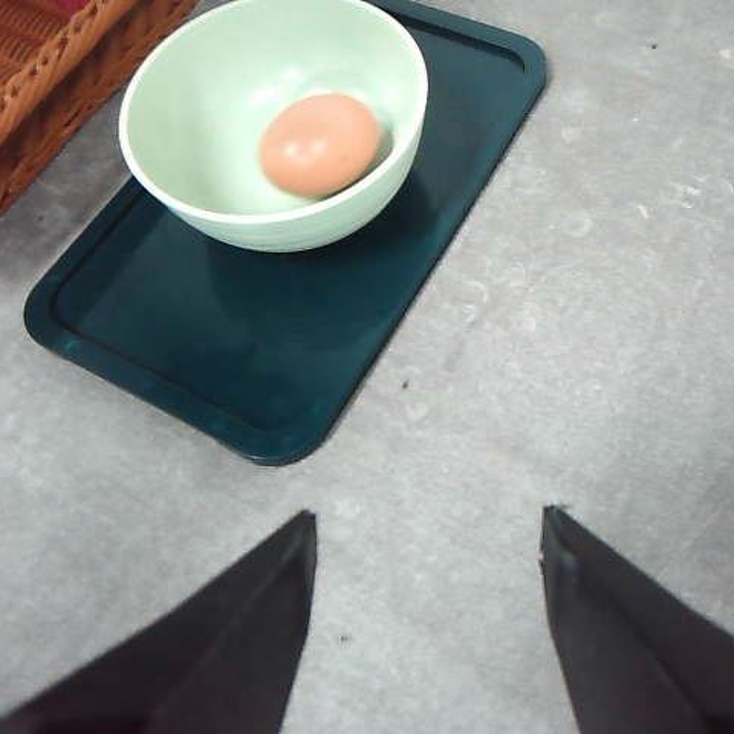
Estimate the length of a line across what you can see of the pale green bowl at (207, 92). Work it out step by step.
Real size ≈ 12.8 cm
Opposite edges: (120, 126), (421, 126)
Size in the image = 421 - 120 = 301 px
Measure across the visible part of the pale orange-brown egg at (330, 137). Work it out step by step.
Real size ≈ 5.5 cm
Opposite edges: (270, 178), (369, 112)
Size in the image = √((369 - 270)² + (178 - 112)²) = 119 px
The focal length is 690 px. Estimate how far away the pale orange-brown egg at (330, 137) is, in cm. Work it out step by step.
Distance = focal length × real size / size in the image = 690 × 5.5 / 119 = 31.9 cm
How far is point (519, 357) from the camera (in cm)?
30.7
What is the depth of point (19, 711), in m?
0.07
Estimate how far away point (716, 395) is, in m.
0.29
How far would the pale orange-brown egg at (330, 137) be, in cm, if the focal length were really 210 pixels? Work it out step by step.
Distance = focal length × real size / size in the image = 210 × 5.5 / 119 = 9.7 cm
